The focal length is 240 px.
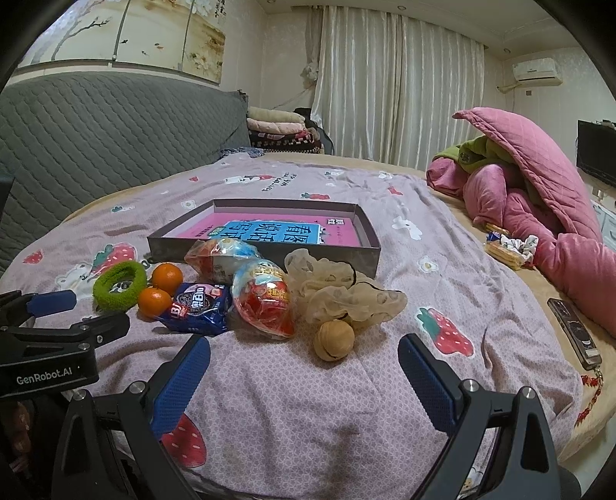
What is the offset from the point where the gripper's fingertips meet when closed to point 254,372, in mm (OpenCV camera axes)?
(-37, 37, 24)

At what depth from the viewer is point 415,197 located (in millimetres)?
660

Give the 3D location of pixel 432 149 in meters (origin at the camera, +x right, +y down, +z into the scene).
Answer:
(1.572, -1.490, 2.347)

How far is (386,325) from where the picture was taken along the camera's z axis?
200 mm

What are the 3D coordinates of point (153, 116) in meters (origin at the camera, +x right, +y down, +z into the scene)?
(-0.702, -0.702, 0.743)

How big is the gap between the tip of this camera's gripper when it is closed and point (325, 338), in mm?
44

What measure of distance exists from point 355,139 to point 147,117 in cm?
242.6

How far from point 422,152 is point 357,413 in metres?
3.076

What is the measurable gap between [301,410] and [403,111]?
304.0 centimetres

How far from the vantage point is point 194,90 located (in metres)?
0.993

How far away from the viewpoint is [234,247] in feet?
0.743

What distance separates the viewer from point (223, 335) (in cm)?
17.1

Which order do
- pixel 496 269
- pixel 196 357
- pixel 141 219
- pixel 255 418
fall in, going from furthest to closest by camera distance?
1. pixel 141 219
2. pixel 496 269
3. pixel 255 418
4. pixel 196 357

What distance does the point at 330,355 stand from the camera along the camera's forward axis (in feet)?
0.546

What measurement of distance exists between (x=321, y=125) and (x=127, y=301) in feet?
9.331

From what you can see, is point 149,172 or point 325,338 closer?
point 325,338

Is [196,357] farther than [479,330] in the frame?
No

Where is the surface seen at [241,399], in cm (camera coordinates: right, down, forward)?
(-4.3, 8.7, 13.7)

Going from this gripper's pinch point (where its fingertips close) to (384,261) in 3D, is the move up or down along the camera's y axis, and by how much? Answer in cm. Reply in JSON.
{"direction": "up", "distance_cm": 4.6}

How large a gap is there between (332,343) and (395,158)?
2.944 metres

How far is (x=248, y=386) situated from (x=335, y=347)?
68mm

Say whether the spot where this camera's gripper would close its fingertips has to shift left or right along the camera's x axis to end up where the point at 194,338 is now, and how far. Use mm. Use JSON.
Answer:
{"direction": "left", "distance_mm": 55}

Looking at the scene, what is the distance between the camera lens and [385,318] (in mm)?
185

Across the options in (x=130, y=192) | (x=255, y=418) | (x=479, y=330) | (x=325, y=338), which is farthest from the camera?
(x=130, y=192)

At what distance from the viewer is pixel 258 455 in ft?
0.364

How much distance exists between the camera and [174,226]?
0.335 m

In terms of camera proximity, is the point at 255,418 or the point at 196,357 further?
the point at 255,418
